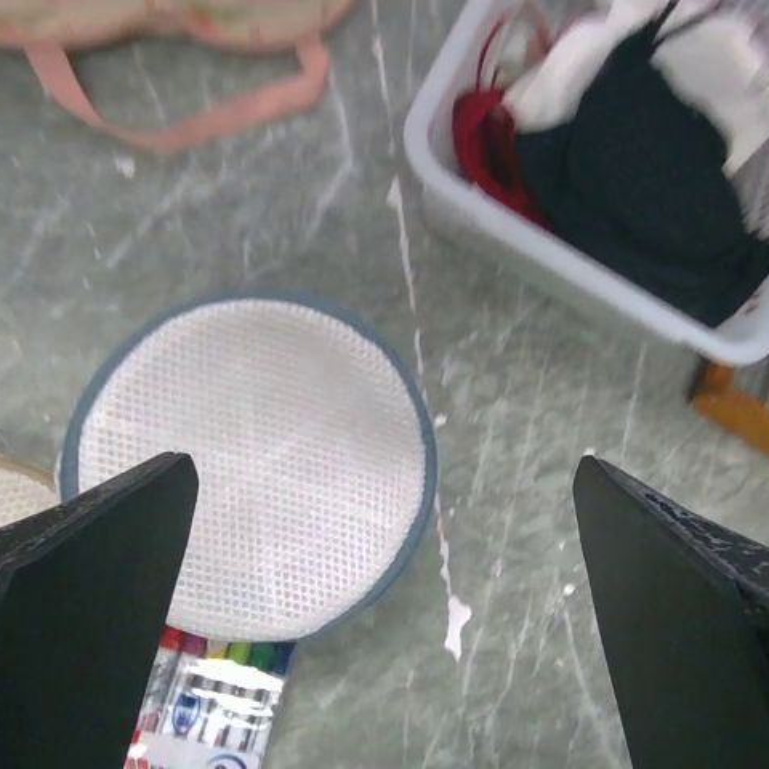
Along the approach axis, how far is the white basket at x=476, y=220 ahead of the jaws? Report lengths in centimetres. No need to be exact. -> 24cm.
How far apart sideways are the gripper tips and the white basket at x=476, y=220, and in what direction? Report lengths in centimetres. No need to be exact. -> Right by 4cm.
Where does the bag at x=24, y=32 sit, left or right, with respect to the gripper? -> Left.
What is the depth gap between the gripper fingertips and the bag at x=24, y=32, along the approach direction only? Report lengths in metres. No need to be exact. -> 0.32m.
